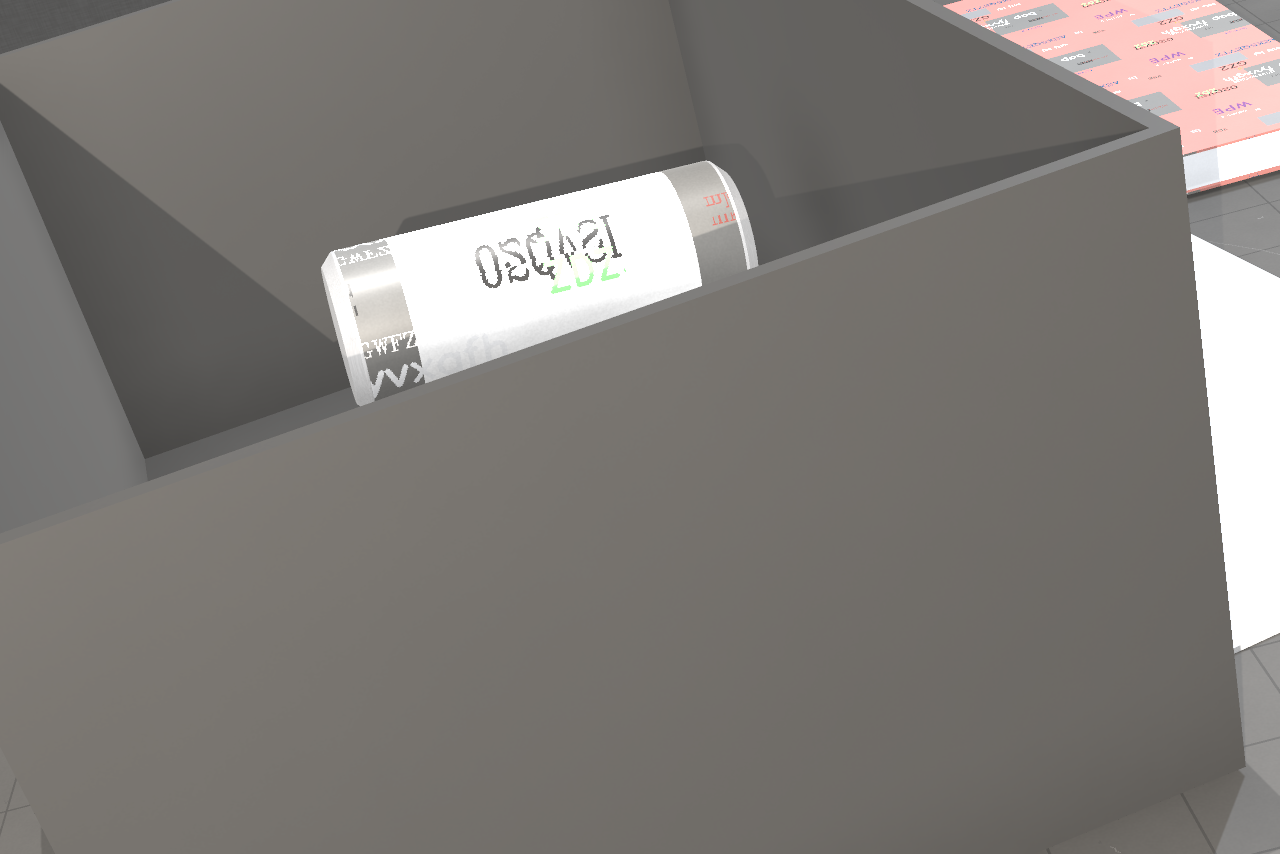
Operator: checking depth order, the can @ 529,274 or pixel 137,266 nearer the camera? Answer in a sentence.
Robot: It's the can @ 529,274.
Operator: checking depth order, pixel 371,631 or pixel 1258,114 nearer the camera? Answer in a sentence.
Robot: It's pixel 371,631.
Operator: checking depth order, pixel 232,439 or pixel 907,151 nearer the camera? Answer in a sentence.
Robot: It's pixel 907,151.
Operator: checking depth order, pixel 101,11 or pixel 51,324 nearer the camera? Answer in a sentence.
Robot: It's pixel 51,324.
